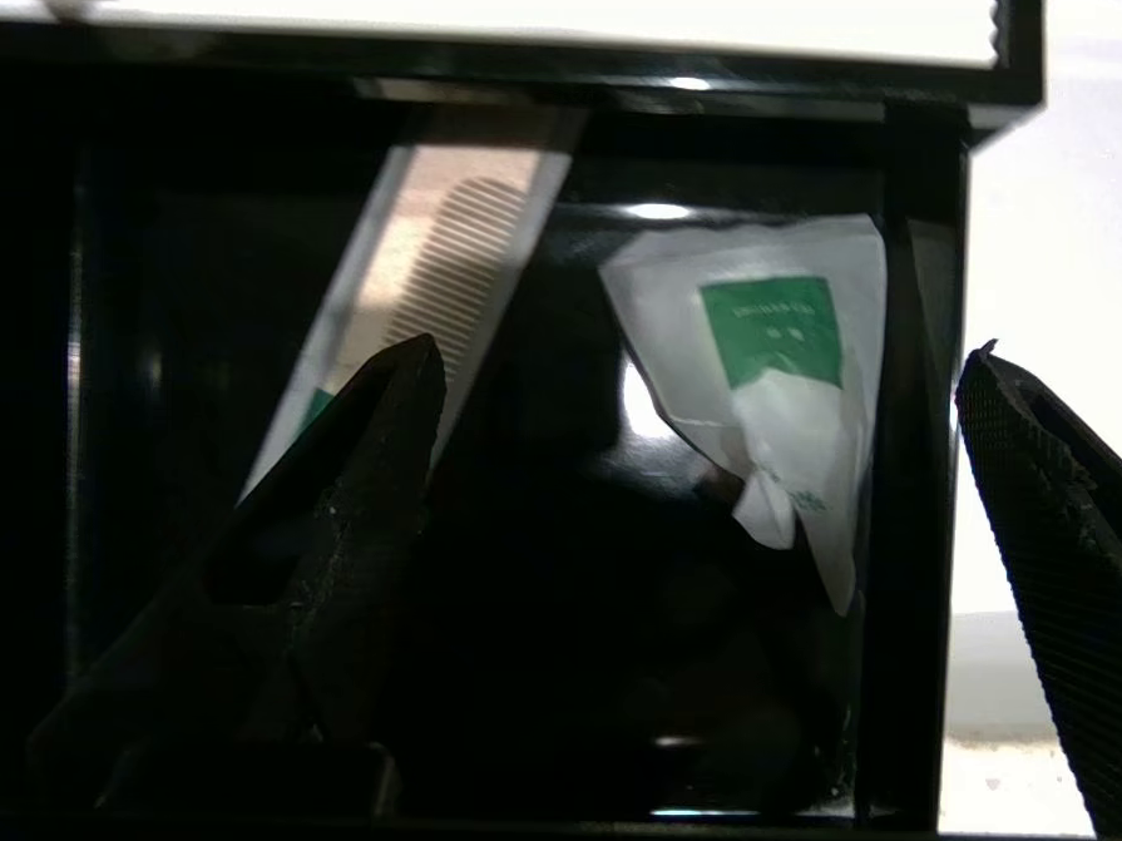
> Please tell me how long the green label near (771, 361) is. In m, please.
Approx. 0.029 m
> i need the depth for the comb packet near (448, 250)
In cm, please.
Approx. 19.2 cm
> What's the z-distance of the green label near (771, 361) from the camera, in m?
Approx. 0.180 m
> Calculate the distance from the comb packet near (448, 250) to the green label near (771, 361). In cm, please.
Approx. 8.1 cm
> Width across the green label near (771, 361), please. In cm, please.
Approx. 2.1 cm
